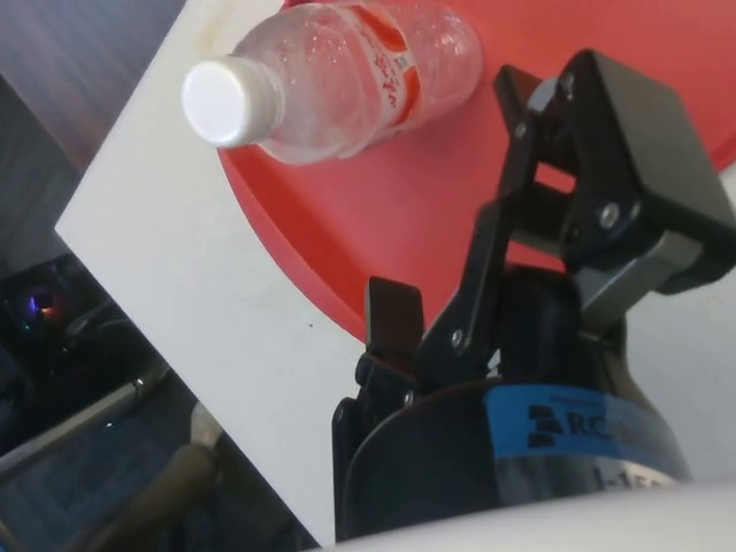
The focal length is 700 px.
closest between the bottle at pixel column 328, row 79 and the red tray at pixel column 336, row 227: the bottle
